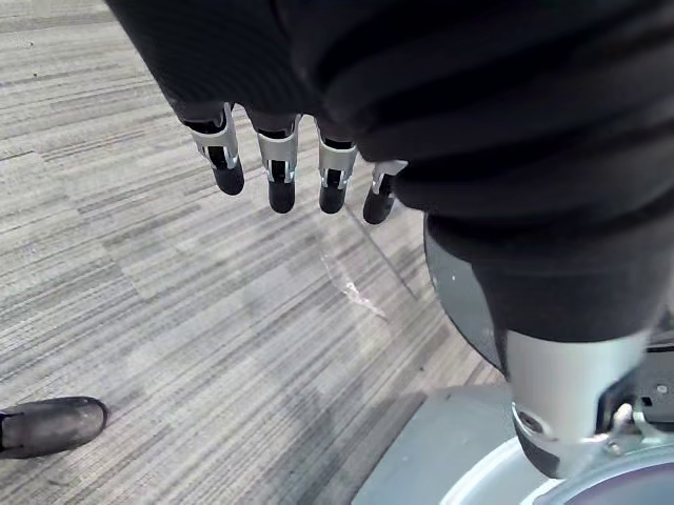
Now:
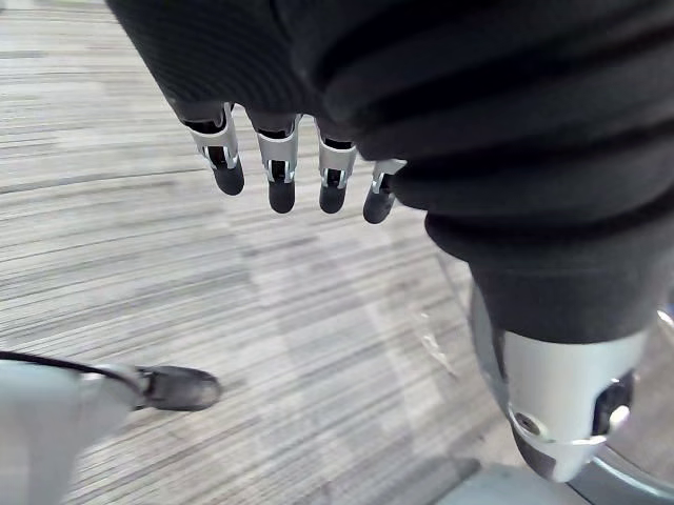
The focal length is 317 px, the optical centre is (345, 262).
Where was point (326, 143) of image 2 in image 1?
on the gripper
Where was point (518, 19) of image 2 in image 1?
on the gripper
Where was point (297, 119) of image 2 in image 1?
on the gripper
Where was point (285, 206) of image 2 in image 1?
on the gripper
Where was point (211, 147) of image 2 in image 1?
on the gripper
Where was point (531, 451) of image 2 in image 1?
on the gripper
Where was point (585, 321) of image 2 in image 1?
on the gripper
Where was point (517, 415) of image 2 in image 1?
on the gripper
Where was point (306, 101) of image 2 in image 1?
on the gripper
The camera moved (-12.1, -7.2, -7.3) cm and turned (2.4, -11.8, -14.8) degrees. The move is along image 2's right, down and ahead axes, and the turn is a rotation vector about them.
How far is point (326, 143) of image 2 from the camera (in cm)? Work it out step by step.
In image 1: it moves with the camera, so can't triangulate
Estimated depth ≈ 15.0 cm
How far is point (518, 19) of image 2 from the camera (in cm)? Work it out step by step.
In image 1: it moves with the camera, so can't triangulate
Estimated depth ≈ 3.8 cm
